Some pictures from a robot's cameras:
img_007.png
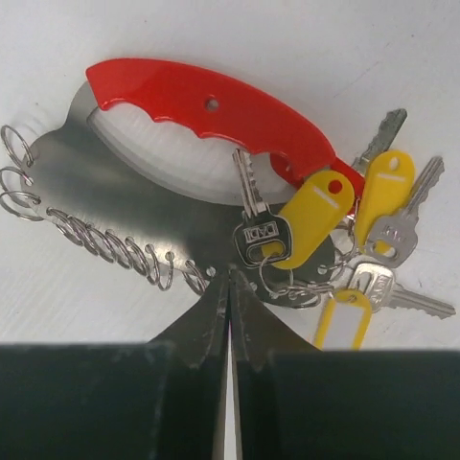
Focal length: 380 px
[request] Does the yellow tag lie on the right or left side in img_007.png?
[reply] right
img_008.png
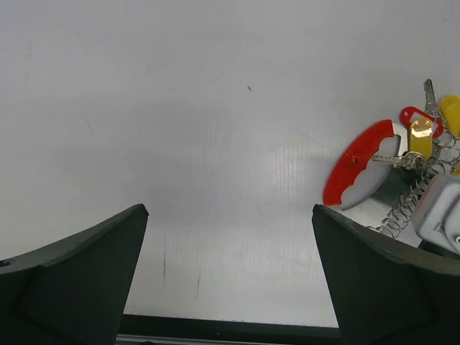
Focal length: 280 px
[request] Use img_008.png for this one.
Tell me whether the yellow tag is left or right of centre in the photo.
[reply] right
